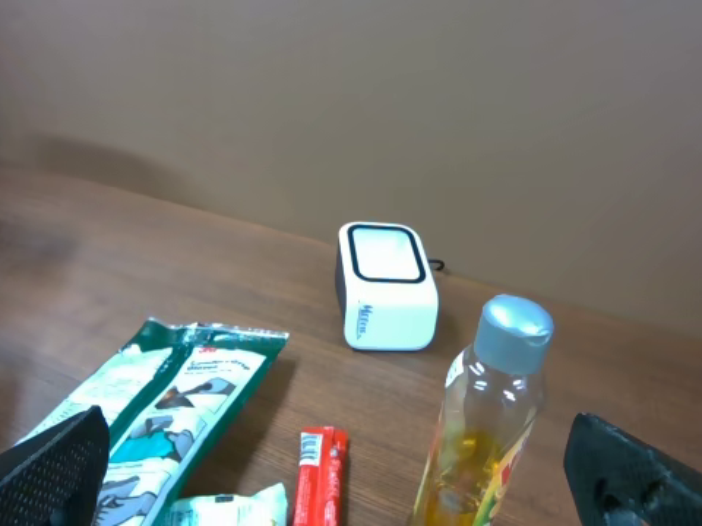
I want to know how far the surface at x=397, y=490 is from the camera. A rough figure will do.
31cm
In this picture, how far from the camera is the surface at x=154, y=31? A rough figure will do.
67cm
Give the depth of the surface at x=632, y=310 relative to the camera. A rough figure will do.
58cm
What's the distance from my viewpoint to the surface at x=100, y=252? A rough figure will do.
57cm
